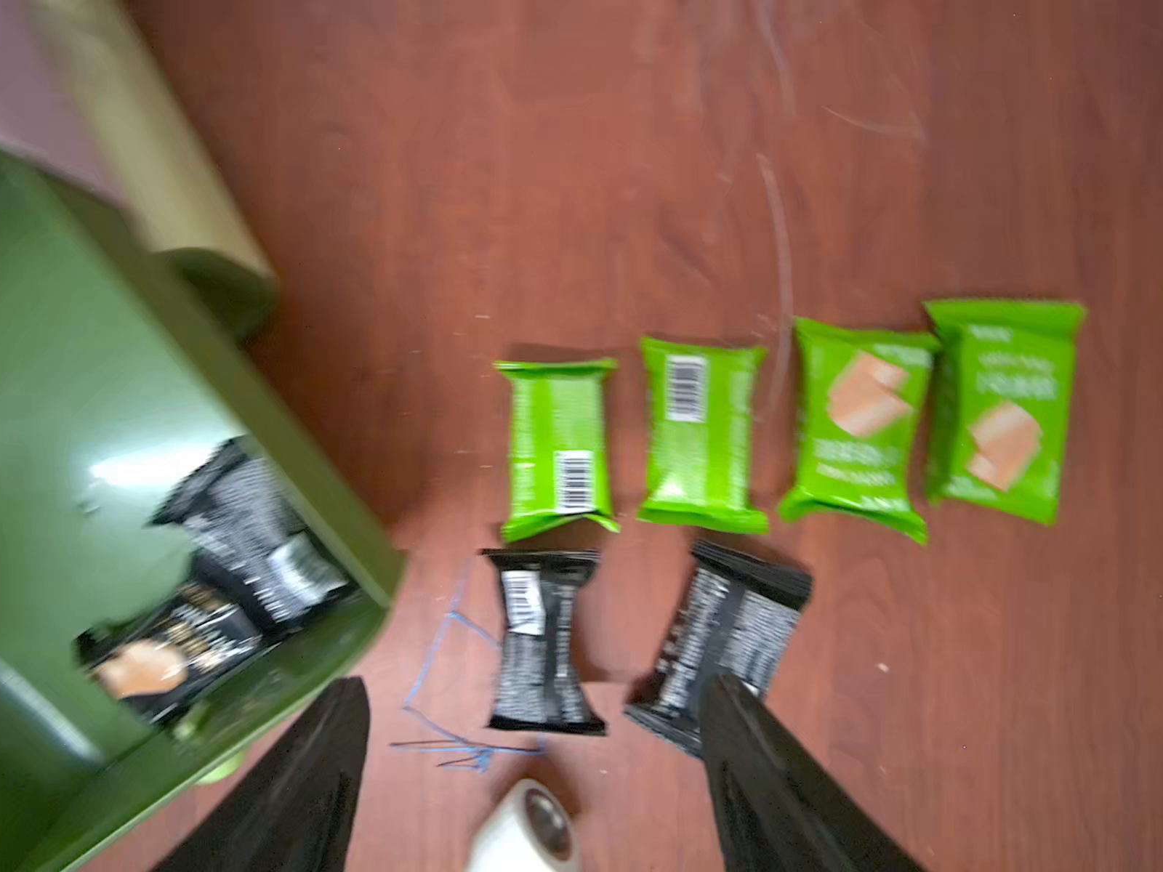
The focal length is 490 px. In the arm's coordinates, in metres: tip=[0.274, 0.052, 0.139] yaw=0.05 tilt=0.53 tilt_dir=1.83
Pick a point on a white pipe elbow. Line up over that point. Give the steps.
White pipe elbow: at (527, 830)
Spot straight below the gripper: (571, 573)
Error right in the picture ≈ -0.016 m
Error up in the picture ≈ -0.095 m
Picture right, in the arm's axes = (cos(yaw), sin(yaw)) = (cos(0.05), sin(0.05)) = (0.999, 0.050)
Picture up, in the arm's axes = (-sin(yaw), cos(yaw)) = (-0.050, 0.999)
Move = error right × picture right + error up × picture up = -0.016 × (0.999, 0.050) + (-0.095) × (-0.050, 0.999) = (-0.011, -0.096) m
Target = tip + move = (0.274, 0.052) + (-0.011, -0.096) = (0.263, -0.044) m
Length of the move = √((-0.011)² + (-0.096)²) = 0.097 m
Lined up to begin with (within 0.02 m)? 0.097 ≥ 0.02, so no
